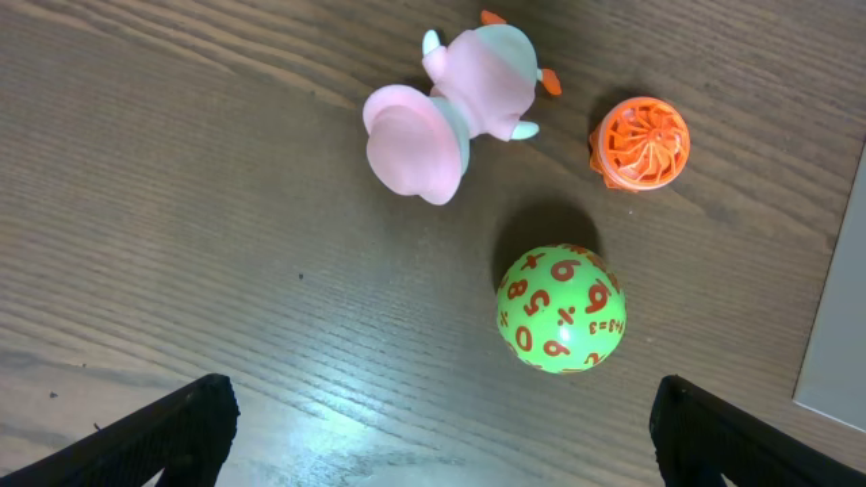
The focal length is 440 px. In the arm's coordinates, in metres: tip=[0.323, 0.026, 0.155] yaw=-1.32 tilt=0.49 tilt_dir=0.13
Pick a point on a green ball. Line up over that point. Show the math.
Green ball: pixel (560, 295)
Going straight down, the gripper lands at: (415, 308)
Error right in the picture ≈ 0.065 m
Error up in the picture ≈ 0.013 m
Picture right, in the arm's axes = (cos(yaw), sin(yaw)) = (cos(-1.32), sin(-1.32)) = (0.248, -0.969)
Picture up, in the arm's axes = (-sin(yaw), cos(yaw)) = (0.969, 0.248)
Move = error right · picture right + error up · picture up = 0.065 · (0.248, -0.969) + 0.013 · (0.969, 0.248) = (0.029, -0.060) m
Target = tip + move = (0.323, 0.026) + (0.029, -0.060) = (0.352, -0.034) m
Distance to move = √(0.029² + (-0.060)²) = 0.067 m
Lined up to begin with (within 0.02 m)? 0.067 ≥ 0.02, so no
